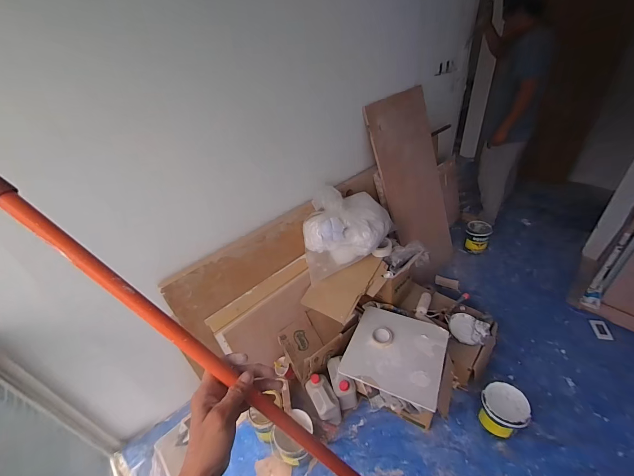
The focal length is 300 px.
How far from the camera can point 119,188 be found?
3.897 feet

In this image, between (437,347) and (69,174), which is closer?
(69,174)

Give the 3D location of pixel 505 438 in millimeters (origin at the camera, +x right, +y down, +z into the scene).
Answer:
(856, 907, 1339)

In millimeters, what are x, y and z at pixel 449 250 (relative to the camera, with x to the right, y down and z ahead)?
(1007, 94, 2241)

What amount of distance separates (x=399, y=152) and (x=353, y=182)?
1.309ft

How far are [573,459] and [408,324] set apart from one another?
2.786 feet

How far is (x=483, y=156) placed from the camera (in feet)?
7.857

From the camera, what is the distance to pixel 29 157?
3.007 ft

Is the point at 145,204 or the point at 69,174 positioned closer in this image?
the point at 69,174

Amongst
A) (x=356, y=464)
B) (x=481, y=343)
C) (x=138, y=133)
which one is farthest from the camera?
(x=481, y=343)

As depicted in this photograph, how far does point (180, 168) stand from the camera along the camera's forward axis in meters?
1.350

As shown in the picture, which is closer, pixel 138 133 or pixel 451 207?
pixel 138 133

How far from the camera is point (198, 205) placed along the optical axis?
1.479m

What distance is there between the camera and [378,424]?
1.491 meters

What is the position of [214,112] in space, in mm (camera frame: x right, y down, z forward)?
(-489, -601, 1409)

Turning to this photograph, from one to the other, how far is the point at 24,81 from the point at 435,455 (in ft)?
6.932

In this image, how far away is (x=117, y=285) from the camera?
0.342 m

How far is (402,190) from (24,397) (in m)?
2.034

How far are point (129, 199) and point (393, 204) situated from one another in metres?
1.511

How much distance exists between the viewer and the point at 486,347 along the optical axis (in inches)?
57.86

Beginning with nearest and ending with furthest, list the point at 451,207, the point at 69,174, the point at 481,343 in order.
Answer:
the point at 69,174, the point at 481,343, the point at 451,207

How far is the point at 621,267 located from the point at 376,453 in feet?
5.619

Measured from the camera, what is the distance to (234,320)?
1473mm
